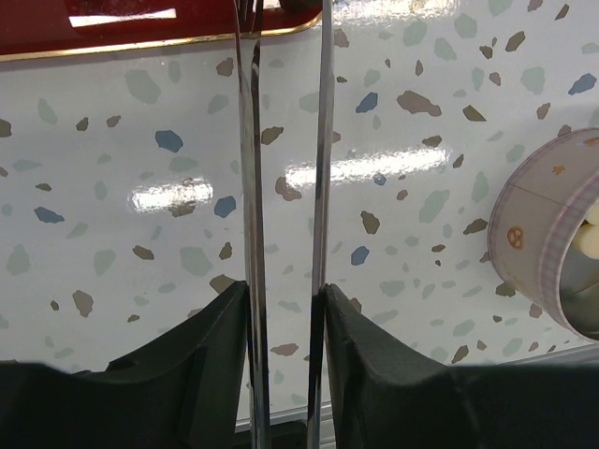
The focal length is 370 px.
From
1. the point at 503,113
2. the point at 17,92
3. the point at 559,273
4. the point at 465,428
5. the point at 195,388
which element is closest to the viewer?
the point at 465,428

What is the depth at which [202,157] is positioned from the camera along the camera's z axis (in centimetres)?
21.8

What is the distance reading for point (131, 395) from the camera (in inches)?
1.76

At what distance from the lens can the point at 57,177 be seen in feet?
0.687

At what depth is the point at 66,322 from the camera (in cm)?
24.5

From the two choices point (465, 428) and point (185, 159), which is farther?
point (185, 159)

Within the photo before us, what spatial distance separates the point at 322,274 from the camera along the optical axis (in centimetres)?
25.7

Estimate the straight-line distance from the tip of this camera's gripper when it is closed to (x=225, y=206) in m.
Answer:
0.101

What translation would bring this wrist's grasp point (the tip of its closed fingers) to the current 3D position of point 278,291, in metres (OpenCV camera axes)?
(-0.011, 0.021, 0.113)

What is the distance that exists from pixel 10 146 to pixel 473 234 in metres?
0.300

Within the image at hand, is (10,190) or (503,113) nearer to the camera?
(10,190)

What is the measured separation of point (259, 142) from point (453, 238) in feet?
0.514

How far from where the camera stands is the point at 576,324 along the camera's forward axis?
256 mm

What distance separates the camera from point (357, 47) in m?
0.209

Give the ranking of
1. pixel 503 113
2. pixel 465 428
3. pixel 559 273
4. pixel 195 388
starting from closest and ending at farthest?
pixel 465 428 < pixel 195 388 < pixel 559 273 < pixel 503 113

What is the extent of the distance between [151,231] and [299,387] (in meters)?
0.173

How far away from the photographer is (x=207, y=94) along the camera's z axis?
0.206m

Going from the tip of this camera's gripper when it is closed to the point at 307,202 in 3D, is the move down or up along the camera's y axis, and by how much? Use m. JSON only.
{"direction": "up", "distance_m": 0.041}

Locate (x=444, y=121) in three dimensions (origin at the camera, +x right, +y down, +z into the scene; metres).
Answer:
(0.089, -0.068, 0.234)

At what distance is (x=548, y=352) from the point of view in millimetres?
331

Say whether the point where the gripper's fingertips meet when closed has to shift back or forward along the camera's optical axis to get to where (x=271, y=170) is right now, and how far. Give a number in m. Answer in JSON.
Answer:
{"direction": "forward", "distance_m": 0.080}

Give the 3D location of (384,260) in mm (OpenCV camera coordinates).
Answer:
(57, 24, 266)

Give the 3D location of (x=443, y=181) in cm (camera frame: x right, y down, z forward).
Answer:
(9.4, -3.1, 25.0)

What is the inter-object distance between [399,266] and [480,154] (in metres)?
0.095

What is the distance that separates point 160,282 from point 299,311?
10.0 centimetres

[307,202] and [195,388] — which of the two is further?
[307,202]

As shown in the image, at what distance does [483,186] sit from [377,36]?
126 millimetres
